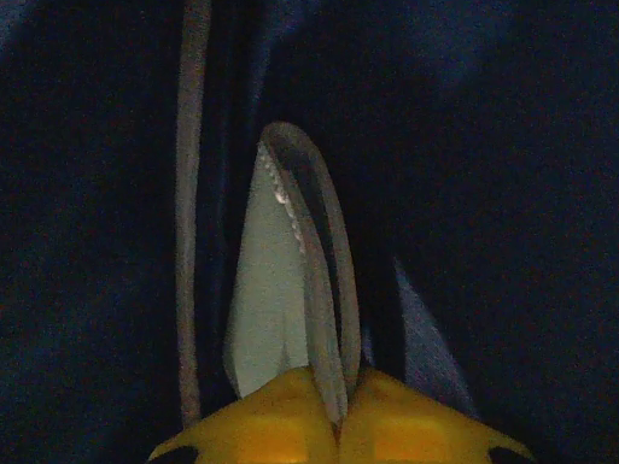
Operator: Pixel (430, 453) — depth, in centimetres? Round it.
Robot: 7 centimetres.
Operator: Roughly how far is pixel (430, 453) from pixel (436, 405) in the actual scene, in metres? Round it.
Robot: 0.01 metres.
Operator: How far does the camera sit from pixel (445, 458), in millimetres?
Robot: 64 millimetres.
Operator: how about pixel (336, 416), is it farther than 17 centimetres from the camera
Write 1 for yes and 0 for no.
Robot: 0
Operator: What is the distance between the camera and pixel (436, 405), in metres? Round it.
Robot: 0.08 metres.
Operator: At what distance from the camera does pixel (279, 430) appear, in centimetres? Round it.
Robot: 7 centimetres.
